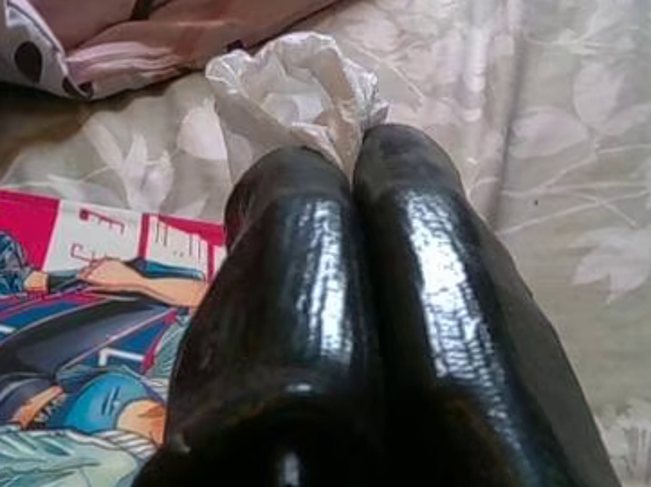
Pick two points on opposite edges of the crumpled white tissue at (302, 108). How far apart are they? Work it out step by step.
Physical size ~ 2.8 cm
Opposite edges: (223, 130), (378, 88)
Apparent size = sqrt((378 - 223)**2 + (130 - 88)**2) = 161 px
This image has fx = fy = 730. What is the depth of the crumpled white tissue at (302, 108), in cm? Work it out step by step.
Distance from the camera = focal length * physical size / apparent size = 730 * 2.8 / 161 = 12.7 cm
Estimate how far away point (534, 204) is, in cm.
32.1
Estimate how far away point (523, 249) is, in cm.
30.4
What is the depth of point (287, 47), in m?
0.132
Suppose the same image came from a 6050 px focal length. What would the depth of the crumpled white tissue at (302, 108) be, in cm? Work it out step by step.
Distance from the camera = focal length * physical size / apparent size = 6050 * 2.8 / 161 = 105.2 cm
